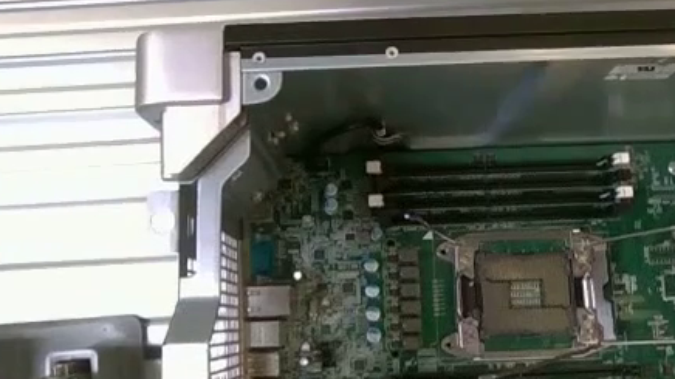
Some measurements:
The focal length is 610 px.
In reality, the CPU socket is 3 inches wide.
The CPU socket has a depth from the camera of 14 inches.
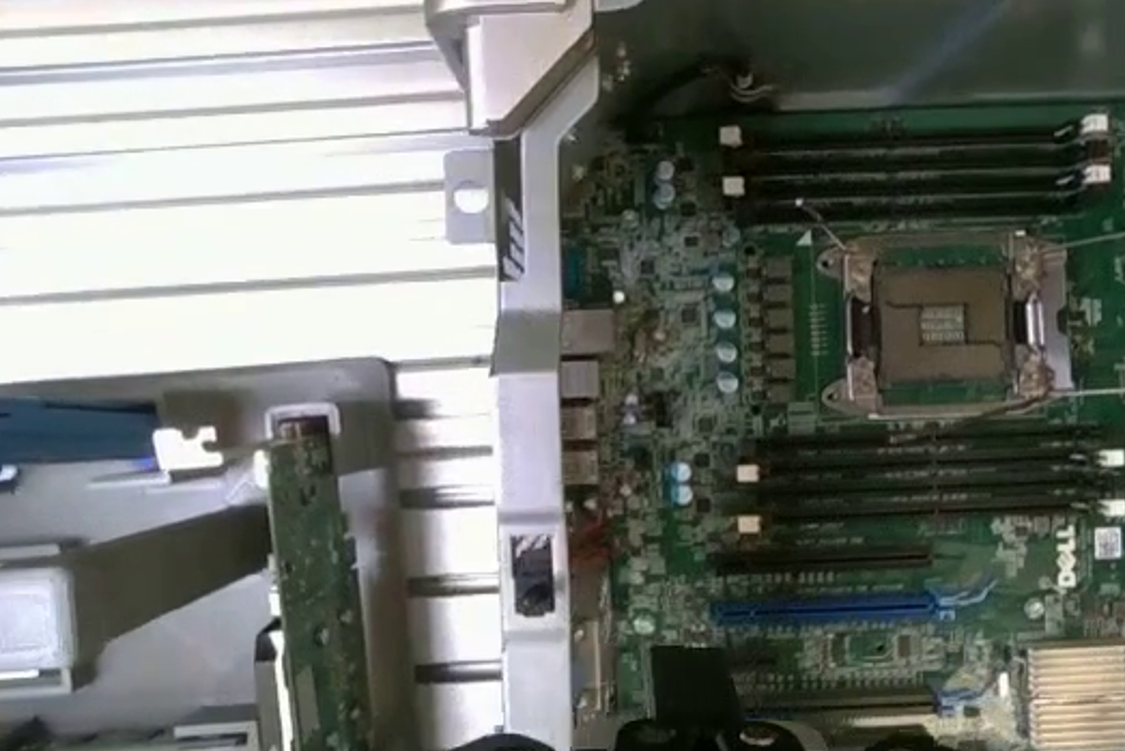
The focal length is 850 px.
The CPU socket has a depth from the camera of 14 inches.
